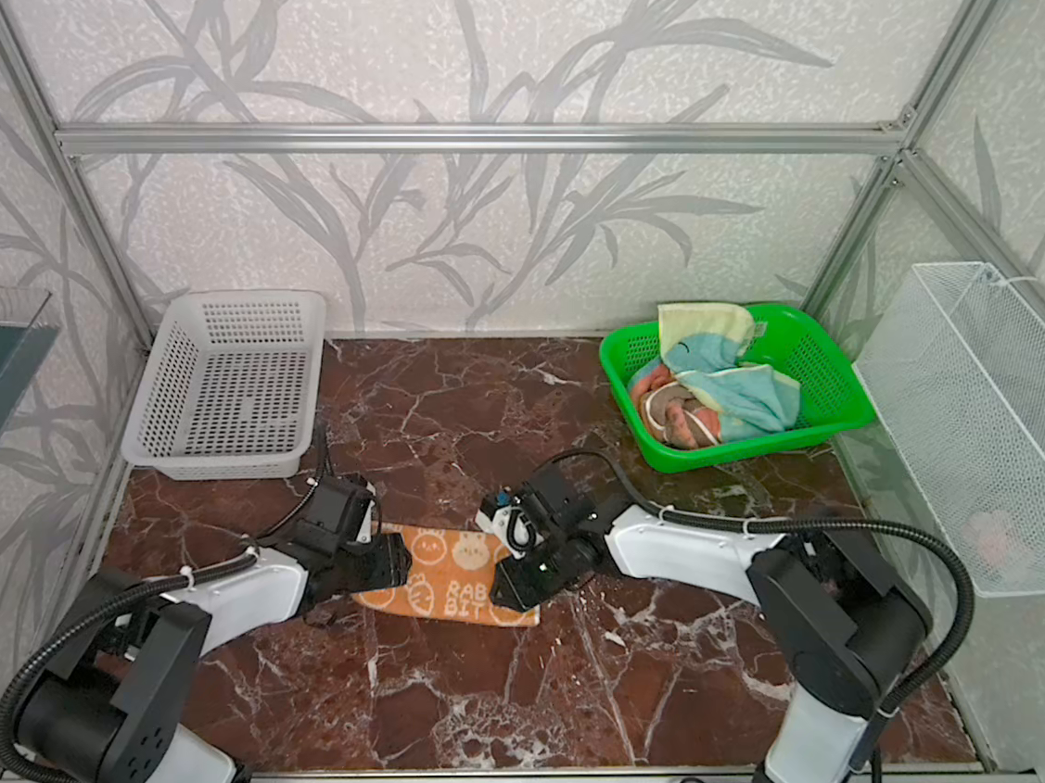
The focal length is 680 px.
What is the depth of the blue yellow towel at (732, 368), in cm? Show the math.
Actual size ≈ 25.6 cm
Edges: (685, 303), (778, 434)
Size in pixels = √((778 - 685)² + (434 - 303)²) = 161 px
Depth = focal length · actual size / size in pixels = 680 · 25.6 / 161 = 108.1 cm
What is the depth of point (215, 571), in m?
0.58
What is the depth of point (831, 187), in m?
1.06
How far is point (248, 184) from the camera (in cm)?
104.3
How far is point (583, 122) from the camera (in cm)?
97.6
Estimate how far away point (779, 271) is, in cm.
118.5
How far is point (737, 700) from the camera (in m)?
0.84
